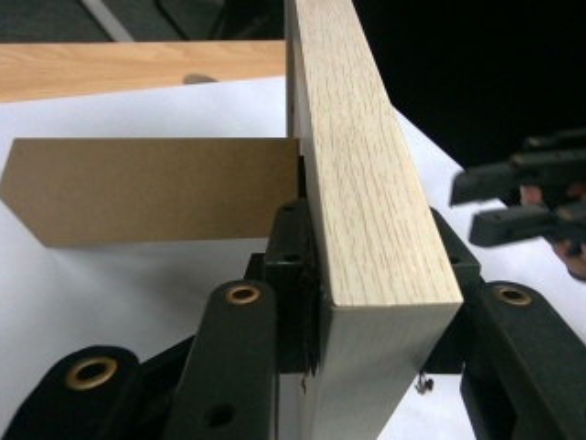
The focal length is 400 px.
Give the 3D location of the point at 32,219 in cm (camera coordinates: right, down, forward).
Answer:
(-14.7, 0.0, 23.2)

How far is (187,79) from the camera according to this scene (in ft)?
1.449

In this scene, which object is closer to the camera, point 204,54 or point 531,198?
point 531,198

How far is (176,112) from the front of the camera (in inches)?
14.40

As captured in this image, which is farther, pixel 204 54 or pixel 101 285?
pixel 204 54

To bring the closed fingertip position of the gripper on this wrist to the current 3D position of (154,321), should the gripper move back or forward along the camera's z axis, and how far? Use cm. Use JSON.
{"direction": "forward", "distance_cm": 12.1}

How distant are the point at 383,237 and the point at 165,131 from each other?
0.309 m

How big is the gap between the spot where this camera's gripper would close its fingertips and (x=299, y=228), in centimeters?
2.4

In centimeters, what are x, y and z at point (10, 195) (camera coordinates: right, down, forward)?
(-15.6, -1.4, 22.8)

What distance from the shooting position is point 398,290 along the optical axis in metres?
0.064

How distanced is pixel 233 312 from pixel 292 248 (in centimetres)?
2.2

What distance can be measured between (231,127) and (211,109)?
3.0 centimetres

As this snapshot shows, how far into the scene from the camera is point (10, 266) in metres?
0.222

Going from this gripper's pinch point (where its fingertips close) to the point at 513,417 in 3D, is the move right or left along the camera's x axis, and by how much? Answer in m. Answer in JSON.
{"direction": "right", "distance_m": 0.019}

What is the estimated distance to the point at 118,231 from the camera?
0.772 feet

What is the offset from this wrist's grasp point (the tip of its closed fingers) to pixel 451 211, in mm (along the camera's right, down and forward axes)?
(167, -17, 337)

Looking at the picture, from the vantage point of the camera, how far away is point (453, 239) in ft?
0.274

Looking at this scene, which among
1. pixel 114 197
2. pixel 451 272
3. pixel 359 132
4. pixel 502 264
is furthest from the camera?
pixel 502 264

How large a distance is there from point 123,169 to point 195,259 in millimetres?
77

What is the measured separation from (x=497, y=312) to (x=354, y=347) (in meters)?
0.025

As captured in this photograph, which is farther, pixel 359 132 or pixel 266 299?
pixel 359 132

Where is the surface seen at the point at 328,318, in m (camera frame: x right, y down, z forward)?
(0.006, 0.017, 0.067)

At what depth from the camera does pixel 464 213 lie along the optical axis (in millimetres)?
456

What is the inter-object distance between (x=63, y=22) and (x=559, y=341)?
1.760 metres

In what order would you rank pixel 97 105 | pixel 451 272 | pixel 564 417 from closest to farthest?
pixel 564 417 < pixel 451 272 < pixel 97 105

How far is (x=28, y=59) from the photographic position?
360mm

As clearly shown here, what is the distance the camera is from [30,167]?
224 millimetres
